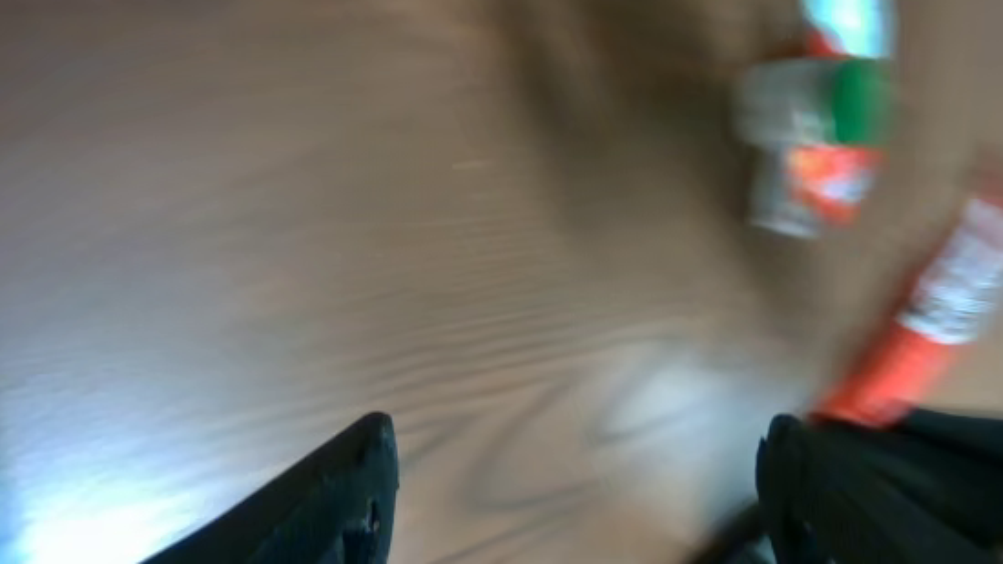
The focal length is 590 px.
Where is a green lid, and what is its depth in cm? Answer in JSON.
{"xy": [858, 101], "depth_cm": 41.5}
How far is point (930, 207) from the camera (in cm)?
87.0
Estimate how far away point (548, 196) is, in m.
0.328
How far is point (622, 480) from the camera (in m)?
0.403
